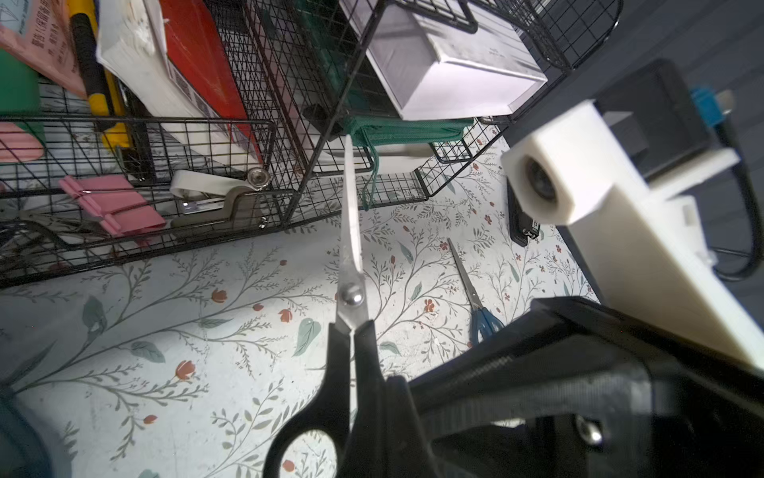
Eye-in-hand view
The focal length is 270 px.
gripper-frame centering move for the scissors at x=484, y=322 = 13.1 centimetres to the right, 15.7 centimetres down
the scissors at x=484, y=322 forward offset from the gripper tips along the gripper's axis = 19.8 centimetres
